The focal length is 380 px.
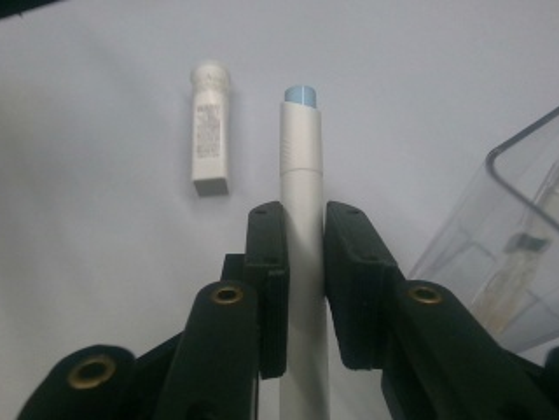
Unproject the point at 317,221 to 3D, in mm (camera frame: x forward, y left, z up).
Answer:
(92, -9, -3)

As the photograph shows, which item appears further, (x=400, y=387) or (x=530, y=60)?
(x=530, y=60)

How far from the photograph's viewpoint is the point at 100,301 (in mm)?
183

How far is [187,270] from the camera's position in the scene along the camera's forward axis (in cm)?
19.2

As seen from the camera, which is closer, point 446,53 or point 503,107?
point 503,107

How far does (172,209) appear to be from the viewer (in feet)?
0.695

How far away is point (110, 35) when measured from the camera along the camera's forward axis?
0.974 ft

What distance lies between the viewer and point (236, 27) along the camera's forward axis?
30.3cm

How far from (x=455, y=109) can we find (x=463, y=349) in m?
0.233

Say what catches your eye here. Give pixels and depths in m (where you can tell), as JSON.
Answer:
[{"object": "short white tube", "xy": [208, 132], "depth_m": 0.215}, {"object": "clear plastic holder", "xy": [538, 263]}]

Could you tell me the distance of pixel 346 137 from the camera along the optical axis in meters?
0.241

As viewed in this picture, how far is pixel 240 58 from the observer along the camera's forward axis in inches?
11.09

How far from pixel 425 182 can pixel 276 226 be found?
162 mm

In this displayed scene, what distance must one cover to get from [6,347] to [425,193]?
8.96 inches

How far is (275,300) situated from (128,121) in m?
0.216

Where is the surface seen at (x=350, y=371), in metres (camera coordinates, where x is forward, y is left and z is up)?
(0.168, -0.031, -0.071)

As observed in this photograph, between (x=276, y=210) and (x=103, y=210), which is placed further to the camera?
(x=103, y=210)

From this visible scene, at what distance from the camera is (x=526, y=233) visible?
0.098 meters
